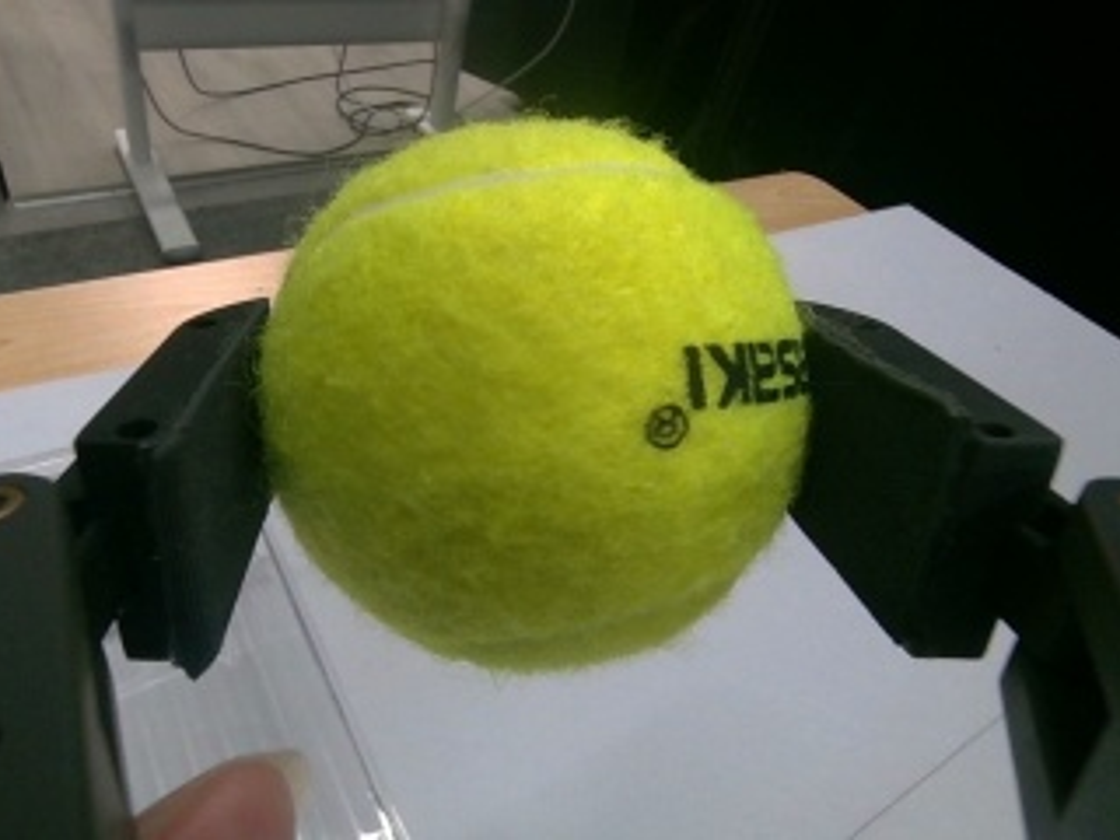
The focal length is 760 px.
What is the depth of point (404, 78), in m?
2.307
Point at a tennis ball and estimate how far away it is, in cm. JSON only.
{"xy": [533, 407], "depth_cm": 7.8}
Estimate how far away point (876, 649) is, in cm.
30.2
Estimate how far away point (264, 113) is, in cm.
204.5
